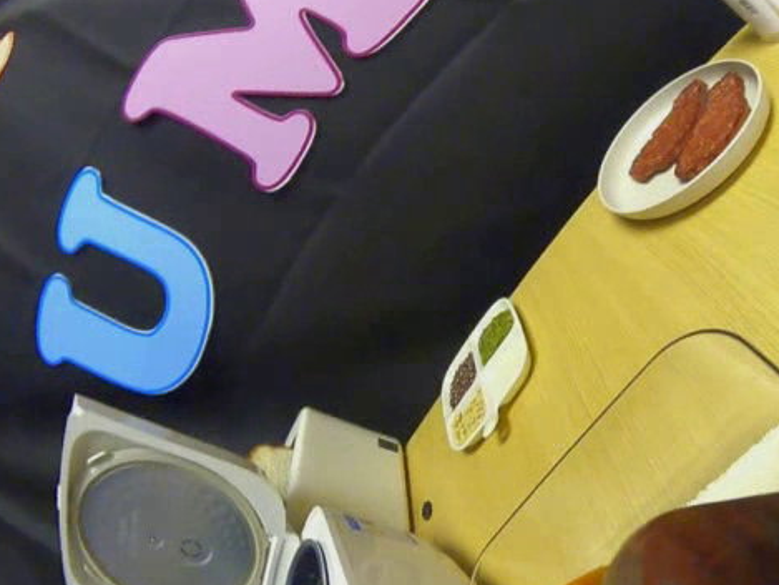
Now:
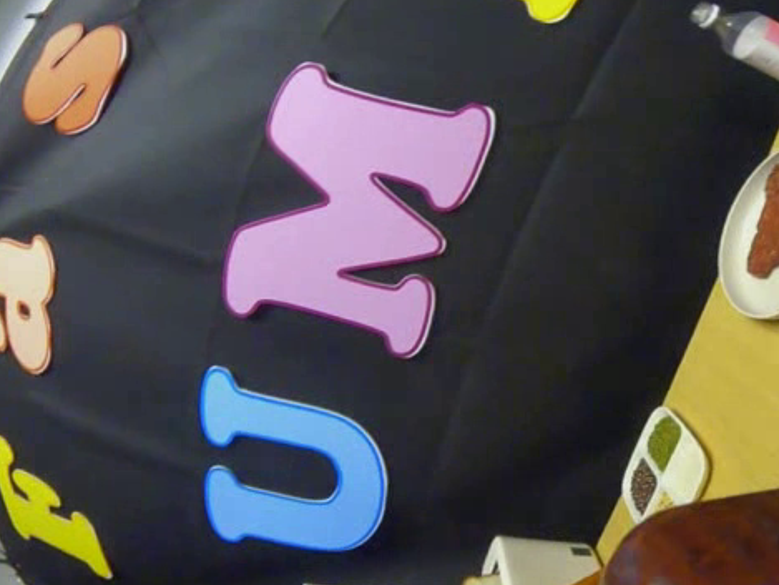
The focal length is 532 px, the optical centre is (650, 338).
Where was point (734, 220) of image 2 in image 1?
[634, 124]
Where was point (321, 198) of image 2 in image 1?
[246, 22]
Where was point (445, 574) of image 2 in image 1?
[243, 437]
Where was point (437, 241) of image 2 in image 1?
[336, 83]
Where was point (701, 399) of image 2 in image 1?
[544, 297]
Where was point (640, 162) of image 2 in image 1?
[564, 55]
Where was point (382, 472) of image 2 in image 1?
[209, 311]
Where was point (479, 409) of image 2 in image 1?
[320, 267]
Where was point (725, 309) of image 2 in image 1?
[593, 208]
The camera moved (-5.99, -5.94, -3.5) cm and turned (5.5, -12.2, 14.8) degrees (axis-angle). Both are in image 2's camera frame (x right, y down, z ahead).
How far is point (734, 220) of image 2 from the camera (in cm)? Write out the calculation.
Same point in image 1: (634, 124)
Lens distortion: too large to triangulate
Depth ≈ 59.9 cm
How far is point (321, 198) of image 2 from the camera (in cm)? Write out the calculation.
Same point in image 1: (246, 22)
Lens distortion: too large to triangulate
Depth ≈ 53.7 cm
